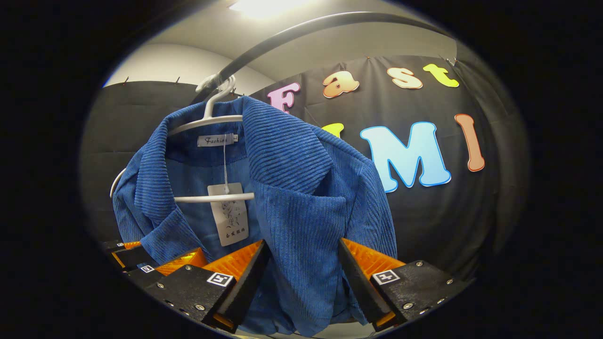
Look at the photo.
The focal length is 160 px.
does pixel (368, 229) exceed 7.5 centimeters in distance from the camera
yep
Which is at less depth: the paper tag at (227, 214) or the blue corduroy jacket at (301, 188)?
the blue corduroy jacket
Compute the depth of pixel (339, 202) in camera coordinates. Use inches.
roughly 5.0 inches
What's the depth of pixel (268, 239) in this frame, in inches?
roughly 4.2 inches
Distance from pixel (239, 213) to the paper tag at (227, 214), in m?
roughly 0.017 meters
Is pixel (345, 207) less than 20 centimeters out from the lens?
yep
